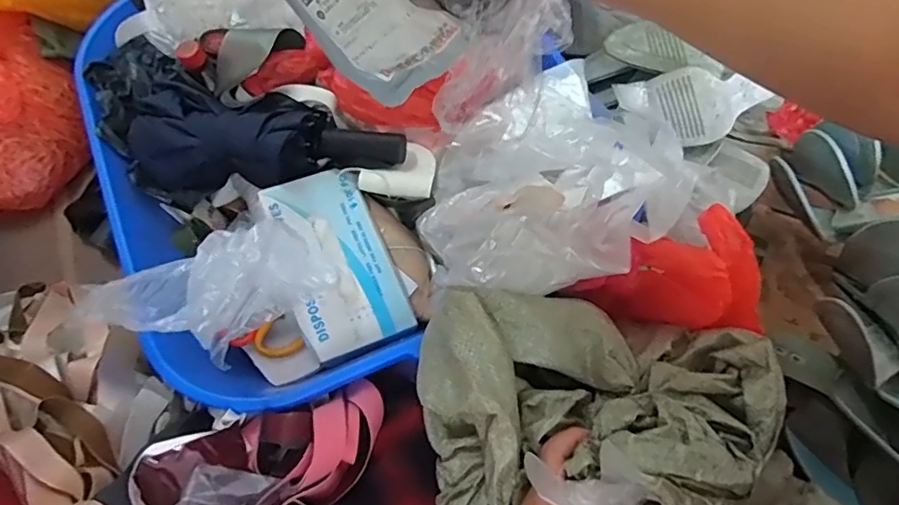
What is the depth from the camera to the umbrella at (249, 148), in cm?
60.6
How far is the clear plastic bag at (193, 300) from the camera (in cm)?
50.9
